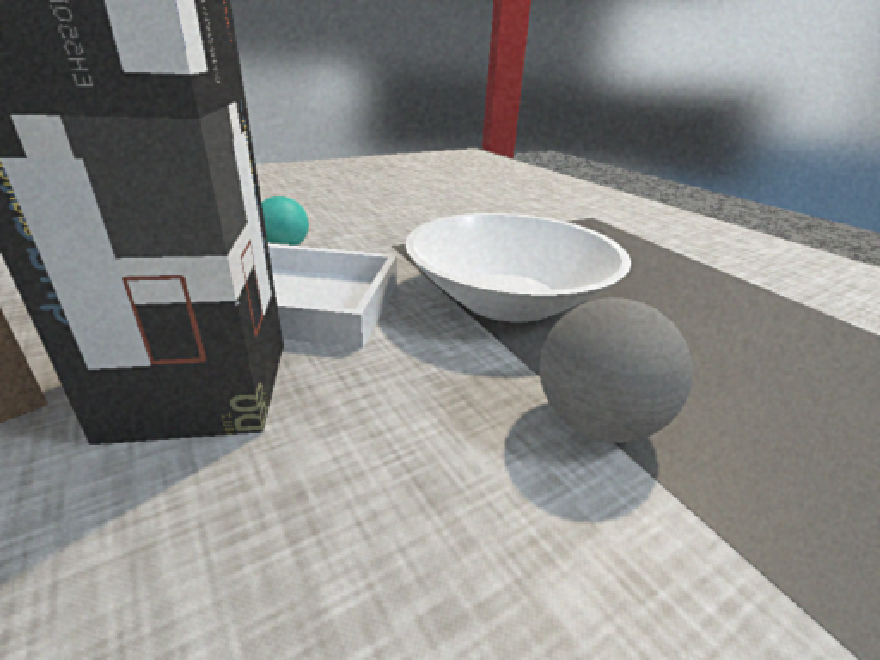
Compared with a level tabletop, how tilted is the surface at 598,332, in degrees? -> 36
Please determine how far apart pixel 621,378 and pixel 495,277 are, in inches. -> 6.7
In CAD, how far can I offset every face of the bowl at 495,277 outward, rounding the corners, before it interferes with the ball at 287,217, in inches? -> 3.7
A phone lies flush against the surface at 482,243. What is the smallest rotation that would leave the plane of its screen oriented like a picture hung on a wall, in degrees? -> 45
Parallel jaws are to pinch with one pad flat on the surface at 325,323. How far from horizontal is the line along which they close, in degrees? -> 0
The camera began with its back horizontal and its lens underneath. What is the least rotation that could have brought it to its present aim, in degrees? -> 59
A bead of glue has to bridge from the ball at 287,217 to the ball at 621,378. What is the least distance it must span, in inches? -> 8.6
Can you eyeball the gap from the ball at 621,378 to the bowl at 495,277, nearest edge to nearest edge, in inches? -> 1.0
